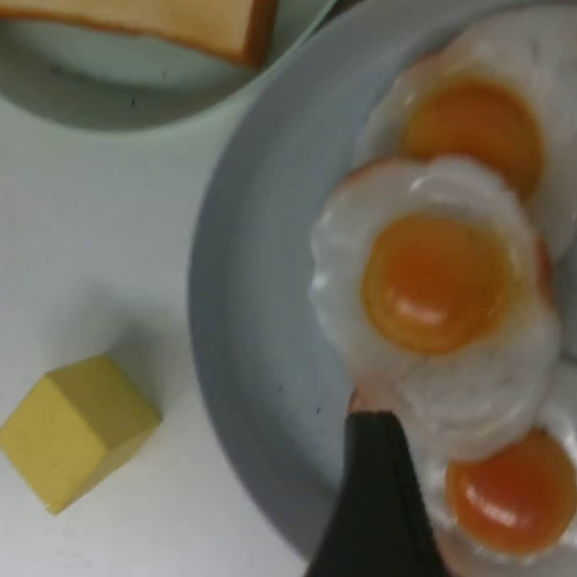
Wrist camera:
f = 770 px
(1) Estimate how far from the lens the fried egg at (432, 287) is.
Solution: 21.6cm
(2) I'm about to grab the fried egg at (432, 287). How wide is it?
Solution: 6.8cm
